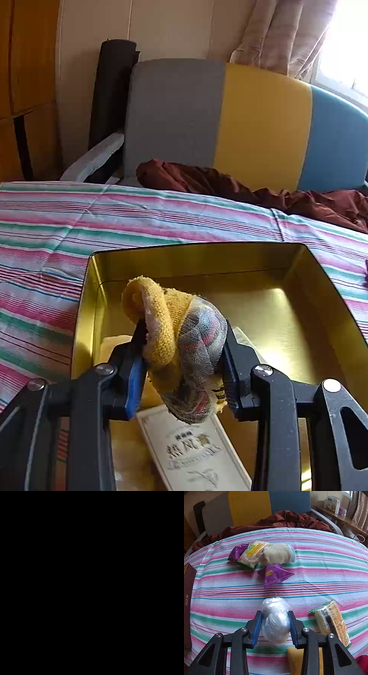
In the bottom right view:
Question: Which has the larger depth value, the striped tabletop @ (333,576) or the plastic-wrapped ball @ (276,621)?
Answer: striped tabletop

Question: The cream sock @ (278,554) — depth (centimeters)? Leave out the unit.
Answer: 16.8

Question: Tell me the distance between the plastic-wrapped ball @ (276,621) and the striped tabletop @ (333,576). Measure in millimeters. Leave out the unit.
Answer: 177

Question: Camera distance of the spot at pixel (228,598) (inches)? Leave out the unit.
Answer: 6.5

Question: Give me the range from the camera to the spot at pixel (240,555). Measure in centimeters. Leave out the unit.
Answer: 19.7

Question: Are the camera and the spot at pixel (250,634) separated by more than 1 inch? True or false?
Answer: True

